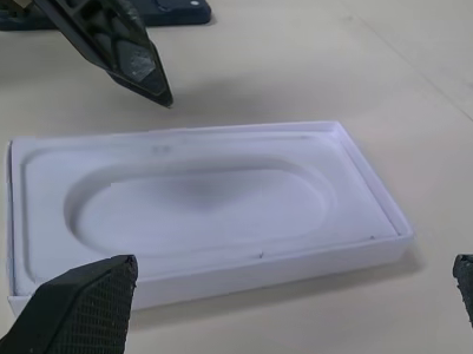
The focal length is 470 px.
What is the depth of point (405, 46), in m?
0.366
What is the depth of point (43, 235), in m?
0.199
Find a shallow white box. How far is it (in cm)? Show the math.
Position in the image: (223, 210)
Endpoints: (8, 227), (396, 205)
Size in pixels = √((396 − 8)² + (227 − 205)²) = 389 px
Physical size ≈ 17.9 cm
Depth = focal length × physical size ÷ size in pixels = 470 × 17.9 ÷ 389 = 21.6 cm
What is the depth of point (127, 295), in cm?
9.5
